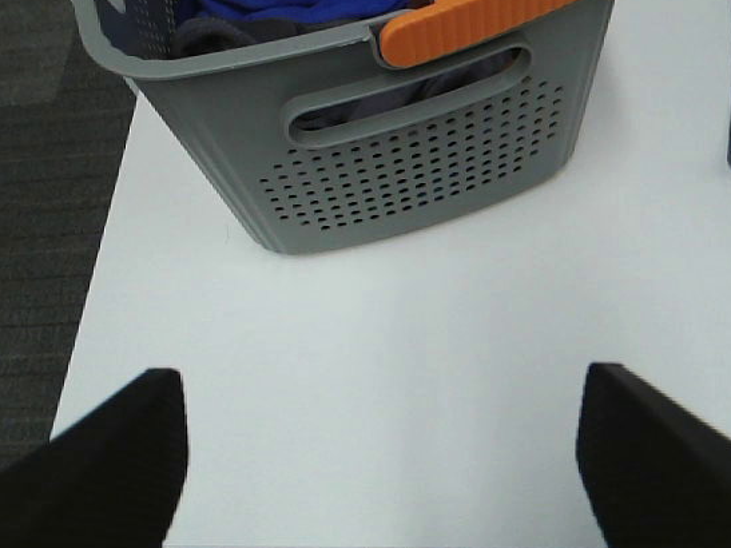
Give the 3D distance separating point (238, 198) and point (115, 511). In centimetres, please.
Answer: approximately 28.4 cm
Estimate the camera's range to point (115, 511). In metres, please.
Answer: approximately 0.094 m
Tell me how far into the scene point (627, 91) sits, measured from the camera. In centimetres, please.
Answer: approximately 45.6 cm
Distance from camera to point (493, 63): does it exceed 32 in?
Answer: no
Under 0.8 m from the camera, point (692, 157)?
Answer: yes
